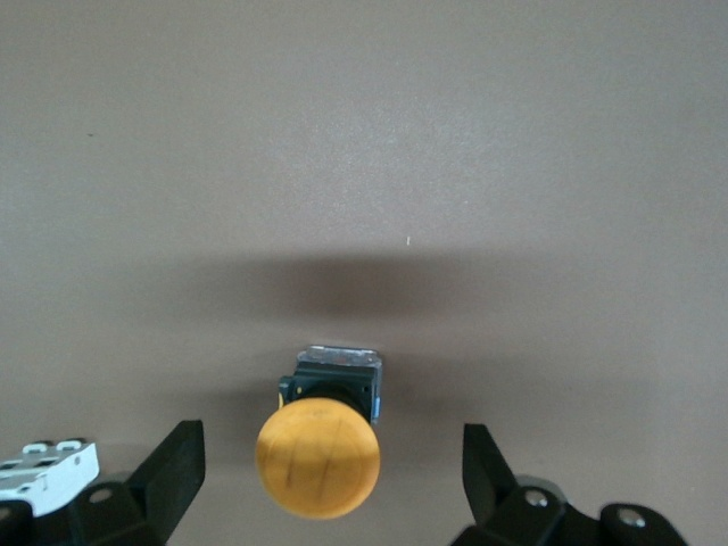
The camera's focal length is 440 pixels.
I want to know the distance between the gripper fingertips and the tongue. No tongue in view, so I can't say.
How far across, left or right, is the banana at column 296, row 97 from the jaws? This image doesn't seem to have a banana in it.
